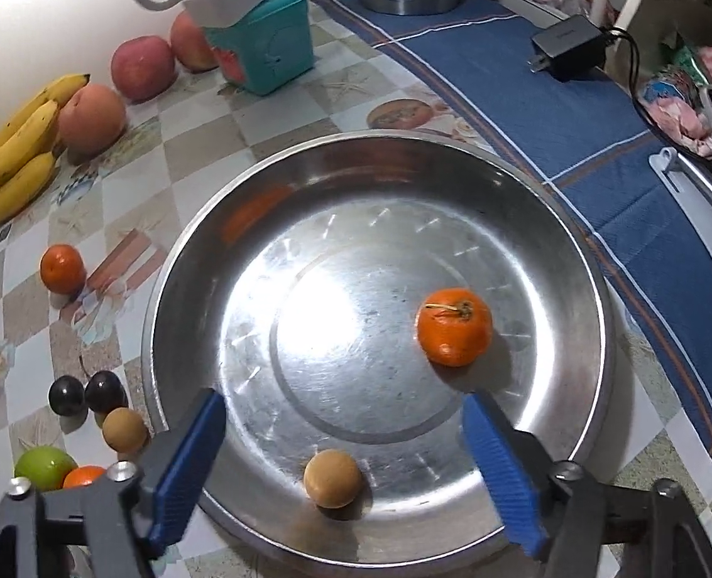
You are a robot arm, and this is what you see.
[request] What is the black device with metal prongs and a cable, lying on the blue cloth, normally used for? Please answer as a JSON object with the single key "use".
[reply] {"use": "supplying power from a wall outlet to an electrical device"}
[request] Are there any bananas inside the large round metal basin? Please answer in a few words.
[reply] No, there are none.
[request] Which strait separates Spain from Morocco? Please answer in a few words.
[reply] The Strait of Gibraltar
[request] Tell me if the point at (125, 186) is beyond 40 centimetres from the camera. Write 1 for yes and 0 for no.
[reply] 0
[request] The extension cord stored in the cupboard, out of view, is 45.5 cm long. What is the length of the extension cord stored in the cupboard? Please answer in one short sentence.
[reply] The extension cord is 45.5 cm long.
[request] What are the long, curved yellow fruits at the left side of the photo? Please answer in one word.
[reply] Bananas
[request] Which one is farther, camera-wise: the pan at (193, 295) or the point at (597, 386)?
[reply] pan at (193, 295)
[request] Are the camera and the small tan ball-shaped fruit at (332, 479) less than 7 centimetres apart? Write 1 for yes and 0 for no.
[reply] 0
